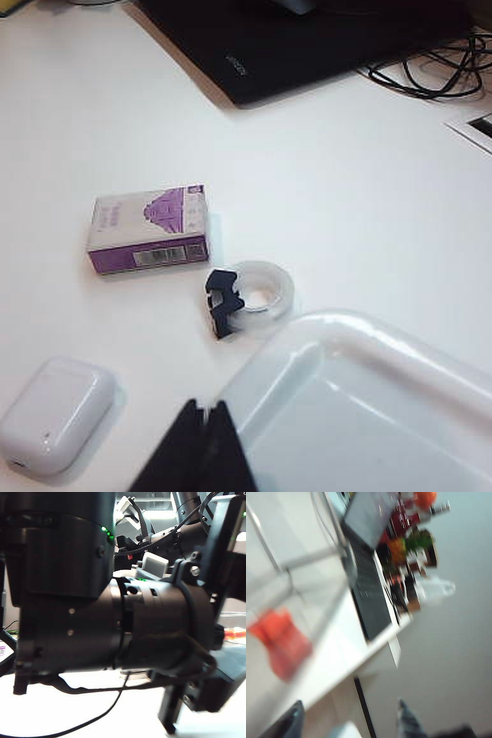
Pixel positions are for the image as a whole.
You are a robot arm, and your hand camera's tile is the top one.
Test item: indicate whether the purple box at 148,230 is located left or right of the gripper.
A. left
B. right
A
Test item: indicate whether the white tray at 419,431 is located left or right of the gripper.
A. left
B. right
B
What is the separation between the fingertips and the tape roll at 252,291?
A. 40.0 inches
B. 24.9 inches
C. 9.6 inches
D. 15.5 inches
C
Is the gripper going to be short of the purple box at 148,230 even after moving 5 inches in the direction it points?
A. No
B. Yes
B
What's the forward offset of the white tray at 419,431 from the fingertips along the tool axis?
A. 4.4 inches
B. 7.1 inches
A
